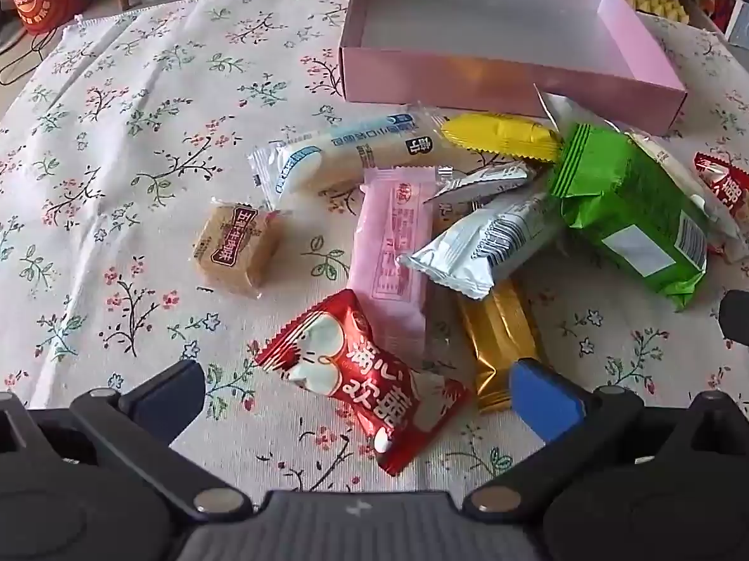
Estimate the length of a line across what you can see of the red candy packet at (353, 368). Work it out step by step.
Physical span ~ 7.7 cm
Opposite edges: (295, 319), (432, 435)
Span in pixels = sqrt((432 - 295)**2 + (435 - 319)**2) = 180 px
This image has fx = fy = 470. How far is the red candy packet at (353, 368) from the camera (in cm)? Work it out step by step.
Distance = focal length * physical span / span in pixels = 470 * 7.7 / 180 = 20.1 cm
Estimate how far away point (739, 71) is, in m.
0.353
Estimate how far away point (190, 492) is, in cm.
6.1
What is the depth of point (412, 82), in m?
0.295
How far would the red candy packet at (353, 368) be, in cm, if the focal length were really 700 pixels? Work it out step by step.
Distance = focal length * physical span / span in pixels = 700 * 7.7 / 180 = 29.9 cm
